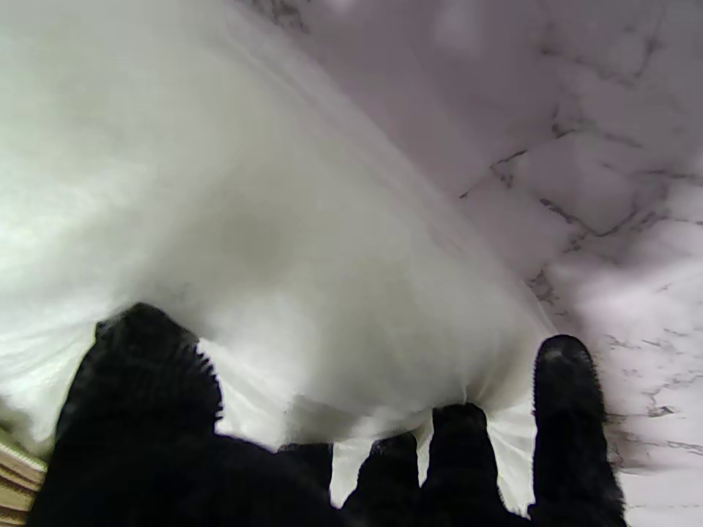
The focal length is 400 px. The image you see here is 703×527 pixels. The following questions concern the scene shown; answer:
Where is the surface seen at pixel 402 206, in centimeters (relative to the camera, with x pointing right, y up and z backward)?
(1.5, 1.6, -11.7)

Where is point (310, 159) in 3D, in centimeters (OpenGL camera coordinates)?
(-1.1, 2.8, -11.0)

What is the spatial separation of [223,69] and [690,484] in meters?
0.34

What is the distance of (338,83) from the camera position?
4.18 inches

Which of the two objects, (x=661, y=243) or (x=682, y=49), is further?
(x=661, y=243)

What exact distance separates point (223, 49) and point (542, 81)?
0.08m

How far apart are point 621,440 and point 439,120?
222mm

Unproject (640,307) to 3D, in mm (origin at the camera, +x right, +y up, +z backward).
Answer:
(110, -17, -144)

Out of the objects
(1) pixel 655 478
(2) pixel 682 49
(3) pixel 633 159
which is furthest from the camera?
(1) pixel 655 478

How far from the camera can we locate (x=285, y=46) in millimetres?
101

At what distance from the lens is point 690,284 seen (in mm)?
130

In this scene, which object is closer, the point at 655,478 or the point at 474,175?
the point at 474,175

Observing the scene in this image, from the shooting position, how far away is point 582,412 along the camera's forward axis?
86mm

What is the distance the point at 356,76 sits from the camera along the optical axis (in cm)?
11.2

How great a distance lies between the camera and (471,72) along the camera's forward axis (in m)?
0.10

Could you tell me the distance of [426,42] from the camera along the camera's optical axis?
0.10 meters

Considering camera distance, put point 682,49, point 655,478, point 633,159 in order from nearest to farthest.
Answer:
1. point 682,49
2. point 633,159
3. point 655,478

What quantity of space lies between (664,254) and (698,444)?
6.07 inches

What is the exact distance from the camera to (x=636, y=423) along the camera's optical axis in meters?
0.20

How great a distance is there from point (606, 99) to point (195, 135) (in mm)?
105

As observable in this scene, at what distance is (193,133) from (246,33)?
0.03m

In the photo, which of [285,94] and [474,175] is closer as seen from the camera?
[285,94]

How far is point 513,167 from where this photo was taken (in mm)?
120
